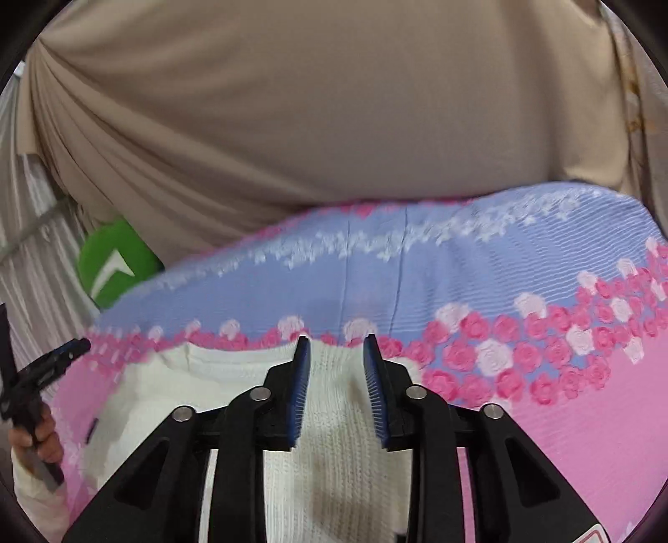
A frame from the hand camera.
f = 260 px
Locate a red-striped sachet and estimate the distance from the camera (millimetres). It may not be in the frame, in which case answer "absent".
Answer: absent
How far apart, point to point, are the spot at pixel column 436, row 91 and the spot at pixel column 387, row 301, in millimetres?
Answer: 307 mm.
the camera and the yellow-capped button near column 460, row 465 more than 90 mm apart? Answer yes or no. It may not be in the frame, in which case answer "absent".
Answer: absent
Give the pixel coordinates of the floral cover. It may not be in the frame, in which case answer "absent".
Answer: column 543, row 293
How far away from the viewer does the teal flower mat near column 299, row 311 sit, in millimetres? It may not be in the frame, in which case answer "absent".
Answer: absent
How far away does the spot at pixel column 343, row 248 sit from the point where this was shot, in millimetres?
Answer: 389 mm.
